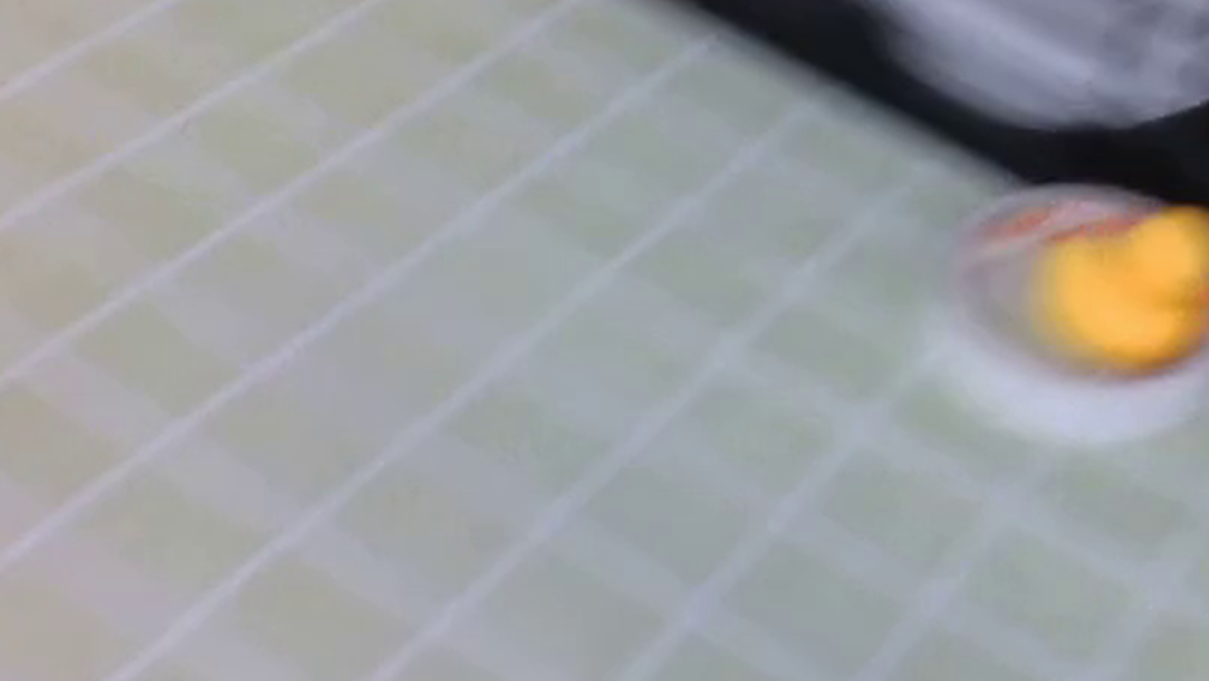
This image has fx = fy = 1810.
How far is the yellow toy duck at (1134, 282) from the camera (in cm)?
55.3
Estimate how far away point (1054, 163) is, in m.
0.60
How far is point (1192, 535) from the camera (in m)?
0.51
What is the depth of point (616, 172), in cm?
57.5
